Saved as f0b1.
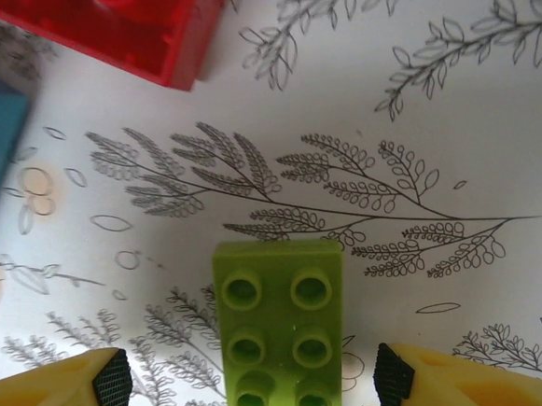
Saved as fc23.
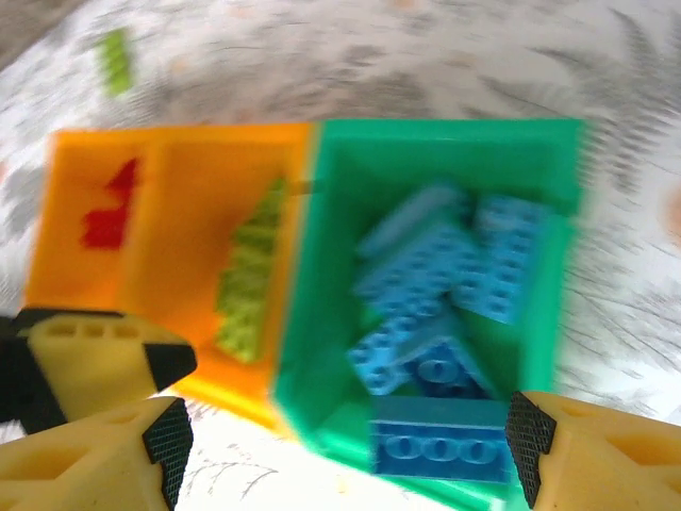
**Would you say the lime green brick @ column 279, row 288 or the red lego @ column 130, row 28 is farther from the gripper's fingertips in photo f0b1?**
red lego

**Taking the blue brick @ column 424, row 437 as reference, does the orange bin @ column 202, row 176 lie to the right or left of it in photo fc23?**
left

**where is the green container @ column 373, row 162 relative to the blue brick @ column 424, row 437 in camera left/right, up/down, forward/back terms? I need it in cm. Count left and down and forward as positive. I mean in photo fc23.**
2.0, -12.9, 3.6

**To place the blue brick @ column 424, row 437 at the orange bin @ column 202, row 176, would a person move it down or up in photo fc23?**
up

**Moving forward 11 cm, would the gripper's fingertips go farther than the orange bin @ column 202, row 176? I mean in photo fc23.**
nope

